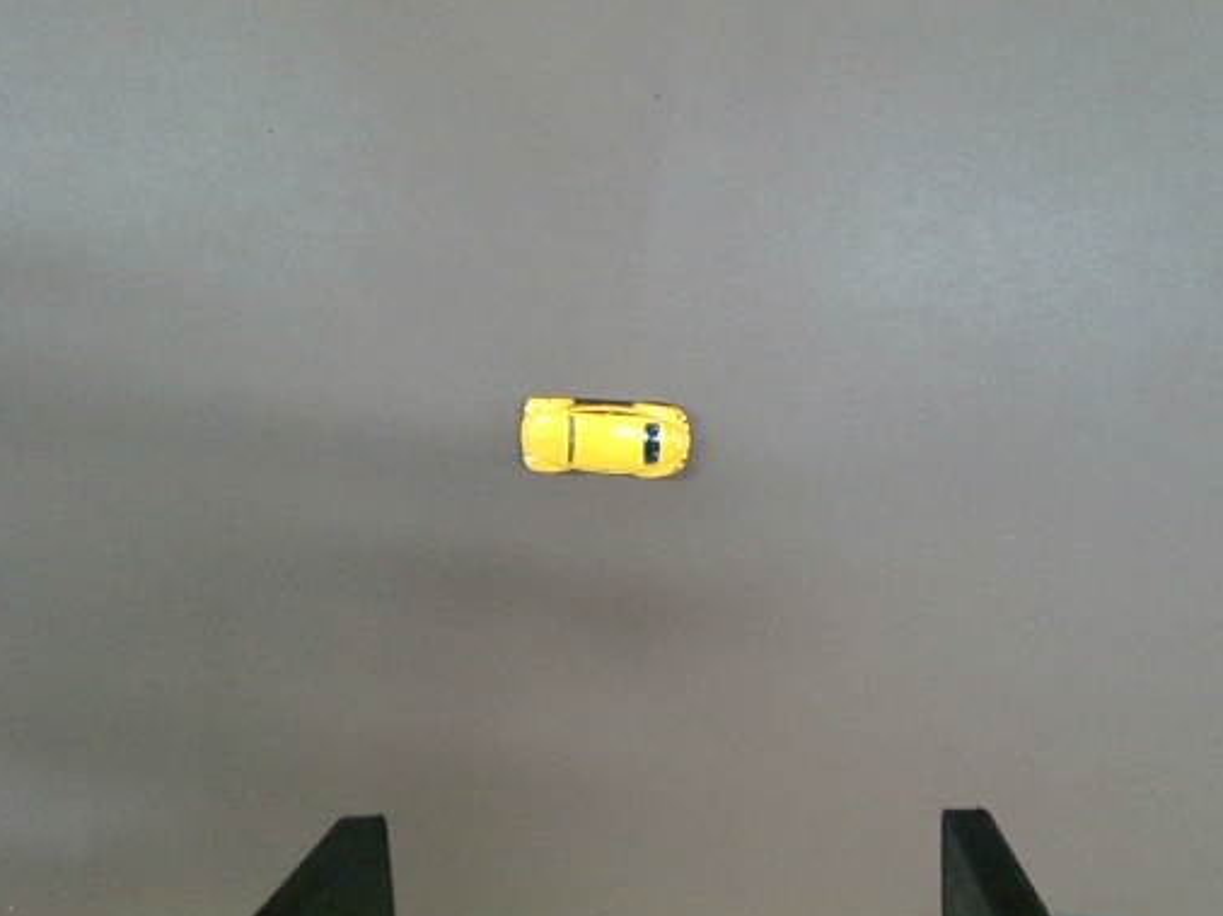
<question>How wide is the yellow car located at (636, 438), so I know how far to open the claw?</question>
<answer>4.2 centimetres</answer>
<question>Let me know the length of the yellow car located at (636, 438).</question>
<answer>10.2 centimetres</answer>
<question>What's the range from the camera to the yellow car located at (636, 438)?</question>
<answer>55.8 centimetres</answer>
